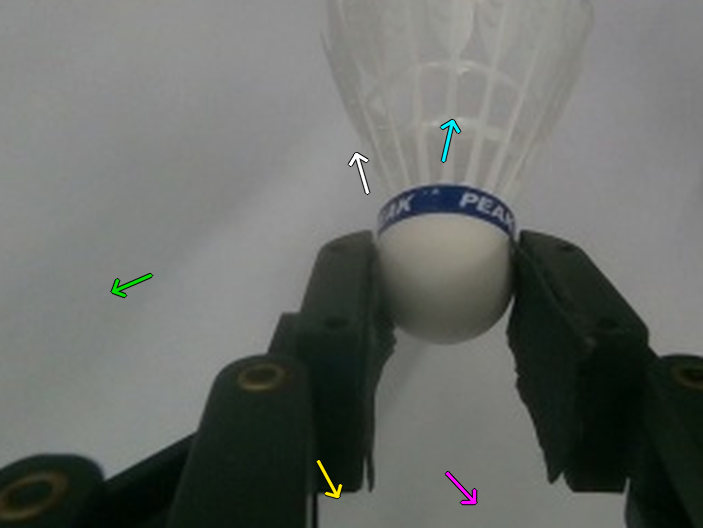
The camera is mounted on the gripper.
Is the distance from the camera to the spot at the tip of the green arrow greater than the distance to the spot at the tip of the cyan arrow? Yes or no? Yes.
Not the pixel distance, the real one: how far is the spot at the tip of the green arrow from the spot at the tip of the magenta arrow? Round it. 5 inches.
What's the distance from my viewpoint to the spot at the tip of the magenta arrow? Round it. 8 inches.
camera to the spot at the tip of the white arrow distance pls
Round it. 9 inches.
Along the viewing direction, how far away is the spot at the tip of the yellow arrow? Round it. 7 inches.
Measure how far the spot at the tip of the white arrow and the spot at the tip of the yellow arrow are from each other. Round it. 5 inches.
